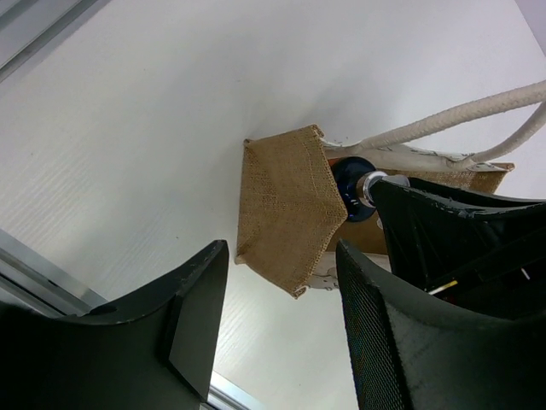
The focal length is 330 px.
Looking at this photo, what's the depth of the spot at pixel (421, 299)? 0.082 m
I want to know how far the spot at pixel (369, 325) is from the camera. 0.092 m
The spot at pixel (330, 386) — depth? 0.435 m
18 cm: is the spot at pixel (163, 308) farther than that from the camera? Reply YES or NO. NO
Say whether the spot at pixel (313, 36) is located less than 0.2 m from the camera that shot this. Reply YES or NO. NO
